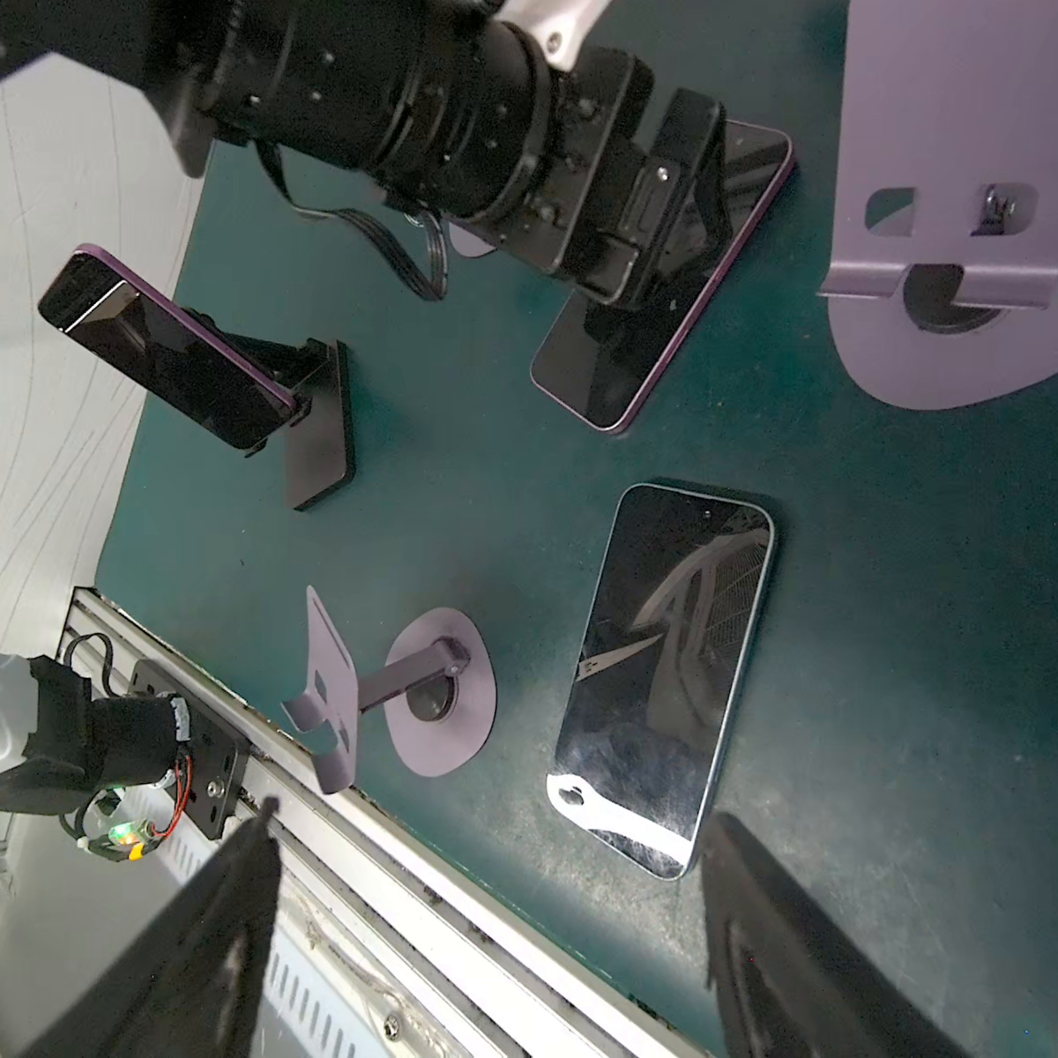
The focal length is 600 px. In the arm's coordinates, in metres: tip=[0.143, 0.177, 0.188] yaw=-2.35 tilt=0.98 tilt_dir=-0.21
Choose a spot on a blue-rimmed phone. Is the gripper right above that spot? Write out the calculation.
Blue-rimmed phone: pixel (666, 677)
Where the gripper would land: (773, 765)
Error right in the image: about -0.036 m
Error up in the image: about 0.032 m
Image right, in the arm's axes = (cos(yaw), sin(yaw)) = (cos(-2.35), sin(-2.35)) = (-0.703, -0.711)
Image up, in the arm's axes = (-sin(yaw), cos(yaw)) = (0.711, -0.703)
Move = error right * image right + error up * image up = -0.036 * (-0.703, -0.711) + 0.032 * (0.711, -0.703) = (0.048, 0.003) m
Goal = tip + move = (0.143, 0.177) + (0.048, 0.003) = (0.191, 0.180) m
Distance to move = sqrt(0.048^2 + 0.003^2) = 0.048 m
Lined up (within 0.02 m)? 0.048 >= 0.02, so no
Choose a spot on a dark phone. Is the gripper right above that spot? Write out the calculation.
Dark phone: pixel (170, 367)
Where the gripper would land: (773, 765)
Error right in the image: about -0.304 m
Error up in the image: about 0.218 m
Image right, in the arm's axes = (cos(yaw), sin(yaw)) = (cos(-2.35), sin(-2.35)) = (-0.703, -0.711)
Image up, in the arm's axes = (-sin(yaw), cos(yaw)) = (0.711, -0.703)
Move = error right * image right + error up * image up = -0.304 * (-0.703, -0.711) + 0.218 * (0.711, -0.703) = (0.369, 0.063) m
Goal = tip + move = (0.143, 0.177) + (0.369, 0.063) = (0.512, 0.240) m
Distance to move = sqrt(0.369^2 + 0.063^2) = 0.374 m
Lined up (within 0.02 m)? 0.374 >= 0.02, so no
